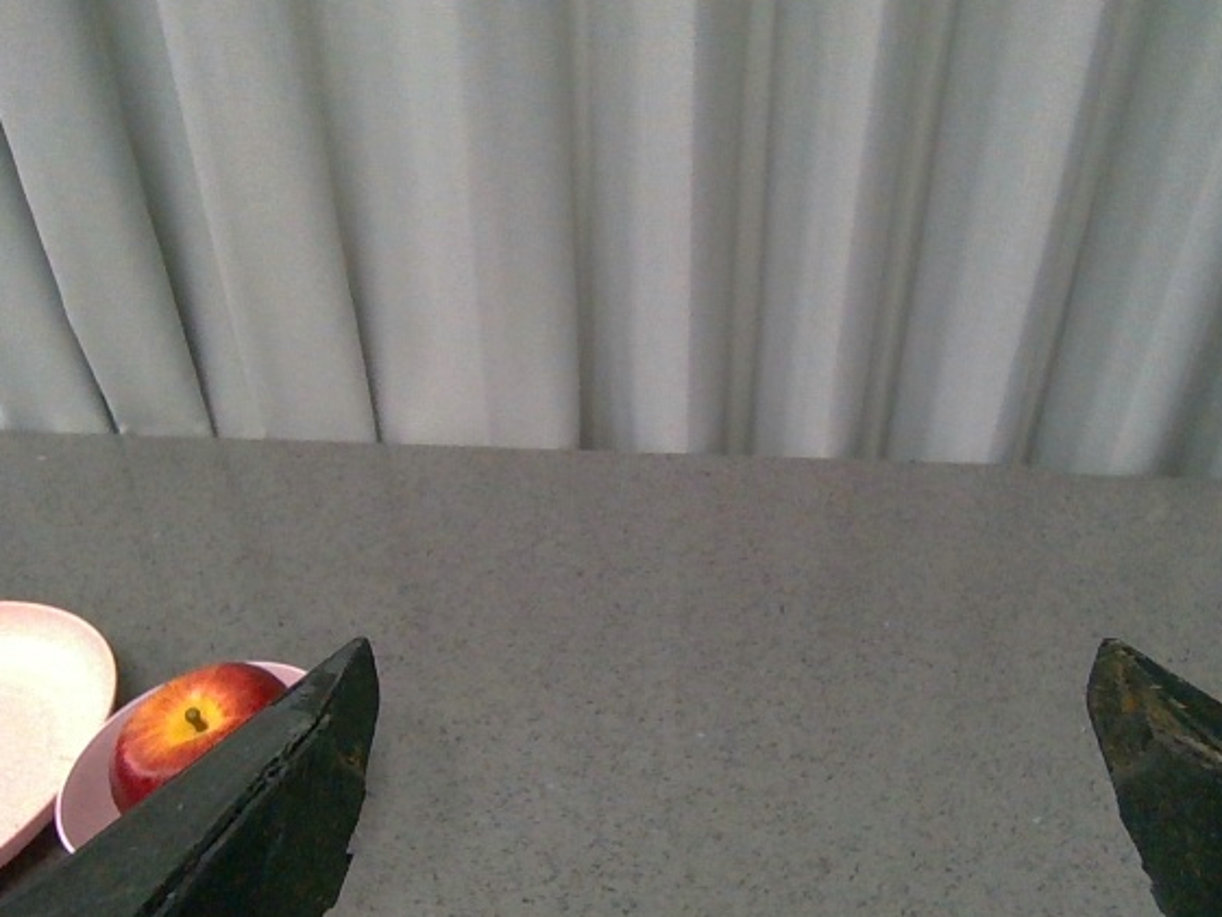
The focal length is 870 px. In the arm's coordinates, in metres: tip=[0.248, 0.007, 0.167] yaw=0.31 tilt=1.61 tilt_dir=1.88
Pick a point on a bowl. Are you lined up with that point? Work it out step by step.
Bowl: pixel (88, 804)
Going straight down, the gripper lands: below the picture
Gap right in the picture ≈ -0.267 m
Gap up in the picture ≈ 0.195 m
Picture right, in the arm's axes = (cos(yaw), sin(yaw)) = (cos(0.31), sin(0.31)) = (0.952, 0.305)
Picture up, in the arm's axes = (-sin(yaw), cos(yaw)) = (-0.305, 0.952)
Move = gap right × picture right + gap up × picture up = -0.267 × (0.952, 0.305) + 0.195 × (-0.305, 0.952) = (-0.314, 0.104) m
New position = tip + move = (0.248, 0.007) + (-0.314, 0.104) = (-0.066, 0.111) m
Length of the move = √((-0.314)² + 0.104²) = 0.331 m
Lined up (within 0.02 m)? 0.331 ≥ 0.02, so no
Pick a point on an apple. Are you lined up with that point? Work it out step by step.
Apple: pixel (190, 726)
Going straight down, the gripper lands: below the picture
Gap right in the picture ≈ -0.210 m
Gap up in the picture ≈ 0.199 m
Picture right, in the arm's axes = (cos(yaw), sin(yaw)) = (cos(0.31), sin(0.31)) = (0.952, 0.305)
Picture up, in the arm's axes = (-sin(yaw), cos(yaw)) = (-0.305, 0.952)
Move = gap right × picture right + gap up × picture up = -0.210 × (0.952, 0.305) + 0.199 × (-0.305, 0.952) = (-0.261, 0.125) m
New position = tip + move = (0.248, 0.007) + (-0.261, 0.125) = (-0.013, 0.132) m
Length of the move = √((-0.261)² + 0.125²) = 0.289 m
Lined up (within 0.02 m)? 0.289 ≥ 0.02, so no
